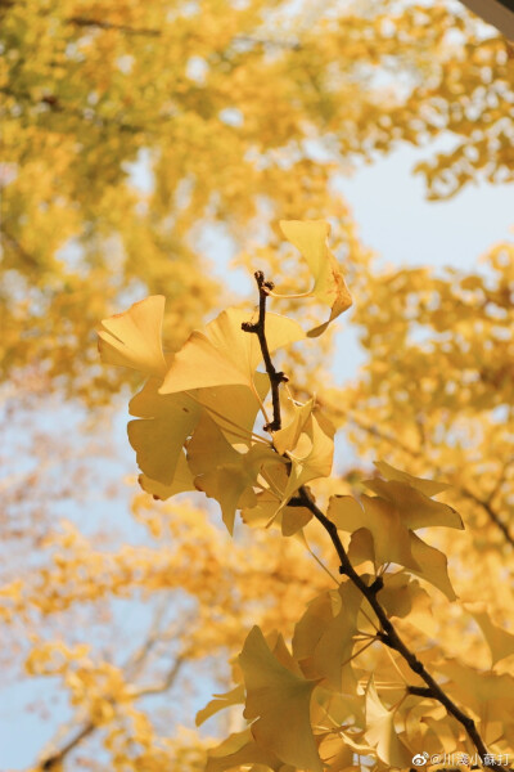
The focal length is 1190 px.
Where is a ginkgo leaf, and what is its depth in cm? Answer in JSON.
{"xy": [226, 351], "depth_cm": 54.2}
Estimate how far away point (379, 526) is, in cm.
57.1
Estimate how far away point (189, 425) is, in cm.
55.5
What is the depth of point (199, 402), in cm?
55.6
